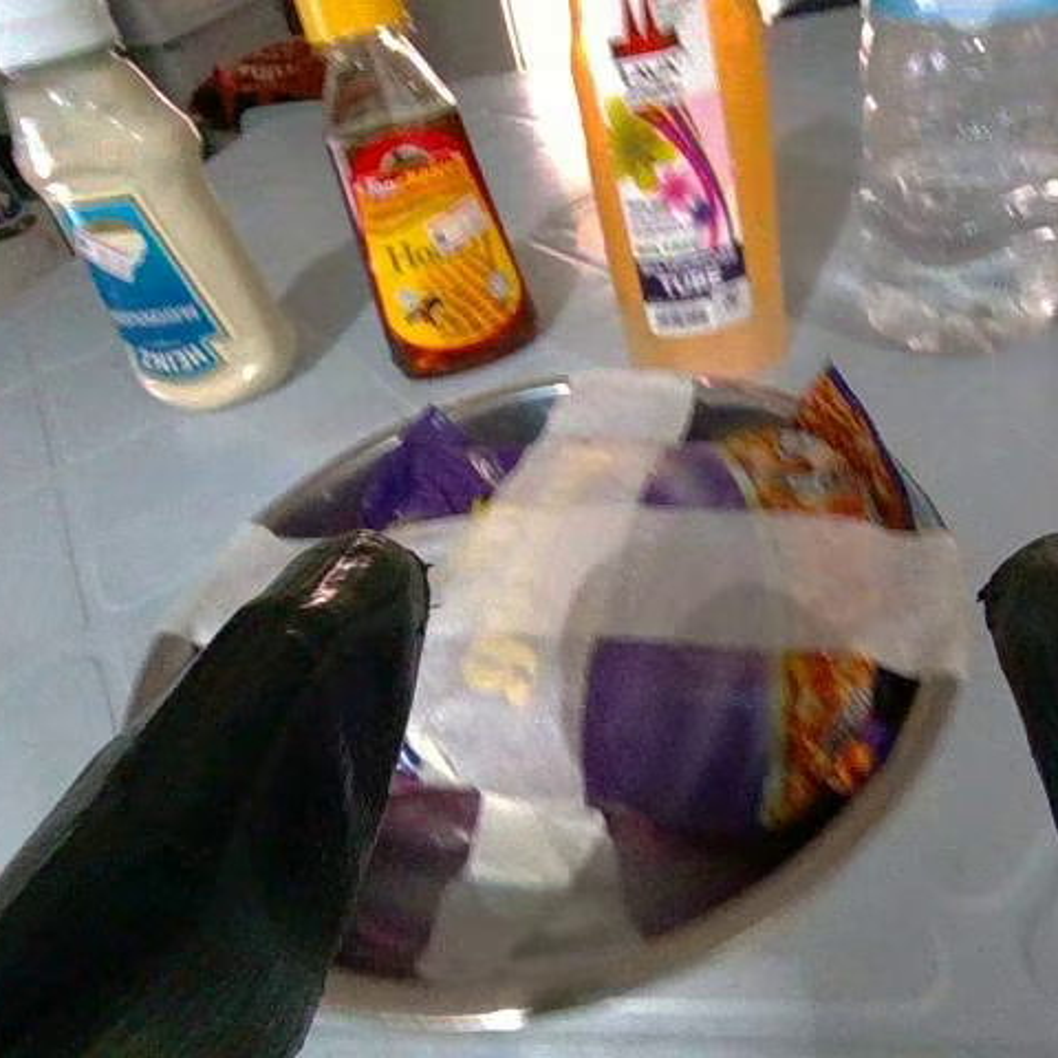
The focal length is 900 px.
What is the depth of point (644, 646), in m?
0.151
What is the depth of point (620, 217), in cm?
24.4
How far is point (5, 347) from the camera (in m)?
0.445
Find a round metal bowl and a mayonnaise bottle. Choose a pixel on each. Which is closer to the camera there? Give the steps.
Round metal bowl: at (318, 508), depth ~ 21.3 cm
Mayonnaise bottle: at (102, 144), depth ~ 27.5 cm
Compare the depths: 21.3 < 27.5
Answer: round metal bowl
